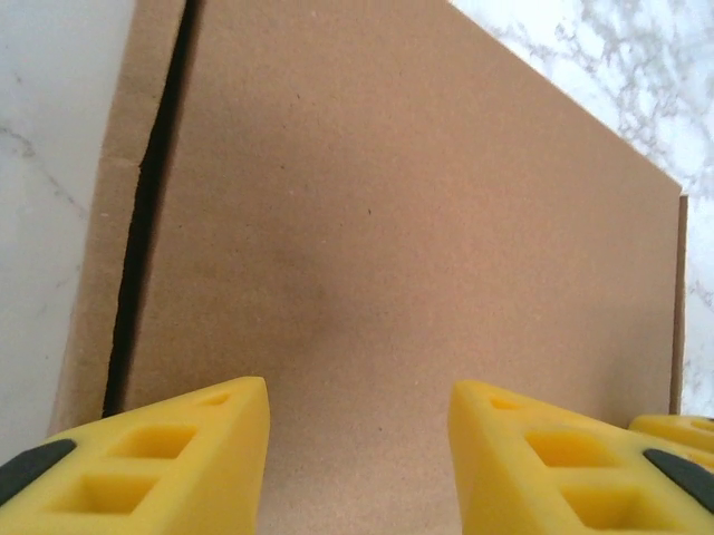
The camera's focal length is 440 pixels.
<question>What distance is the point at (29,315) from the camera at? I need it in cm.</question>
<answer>Approx. 11.2 centimetres</answer>
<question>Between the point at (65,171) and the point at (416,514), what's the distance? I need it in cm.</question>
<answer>Approx. 16.5 centimetres</answer>
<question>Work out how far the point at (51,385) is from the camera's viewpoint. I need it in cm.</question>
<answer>Approx. 11.4 centimetres</answer>
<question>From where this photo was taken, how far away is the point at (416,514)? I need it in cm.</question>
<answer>Approx. 16.5 centimetres</answer>
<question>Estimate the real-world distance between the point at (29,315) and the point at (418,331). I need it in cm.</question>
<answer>Approx. 12.1 centimetres</answer>
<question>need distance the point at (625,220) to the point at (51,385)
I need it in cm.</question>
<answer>Approx. 26.9 centimetres</answer>
